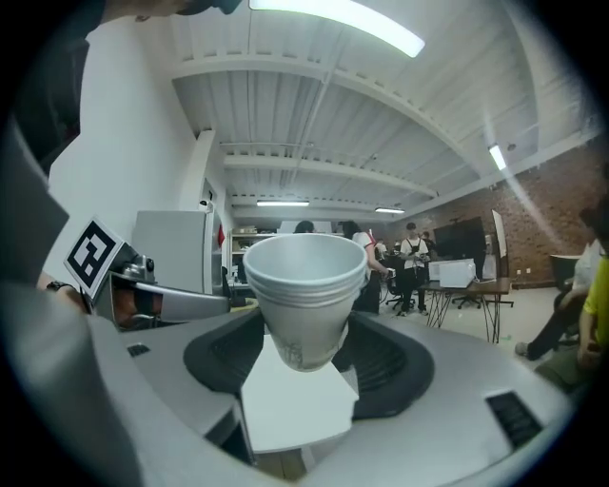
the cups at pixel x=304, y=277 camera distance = 0.11 meters.
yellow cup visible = No.
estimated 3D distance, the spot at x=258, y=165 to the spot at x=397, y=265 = 3.27 meters.
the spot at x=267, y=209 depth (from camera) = 4.02 meters.
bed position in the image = Not in this picture.
